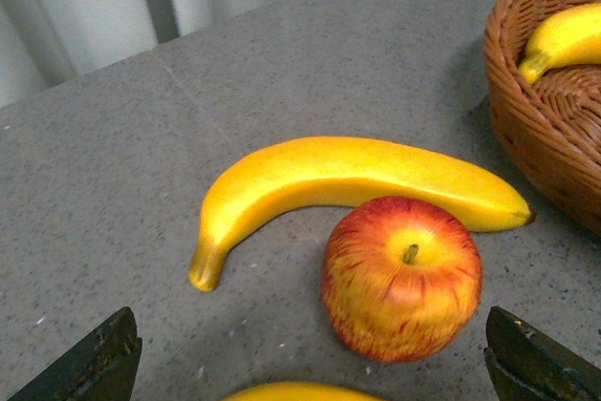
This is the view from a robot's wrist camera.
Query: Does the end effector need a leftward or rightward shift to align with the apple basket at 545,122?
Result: The answer is right.
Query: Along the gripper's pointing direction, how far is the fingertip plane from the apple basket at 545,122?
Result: About 5.3 in.
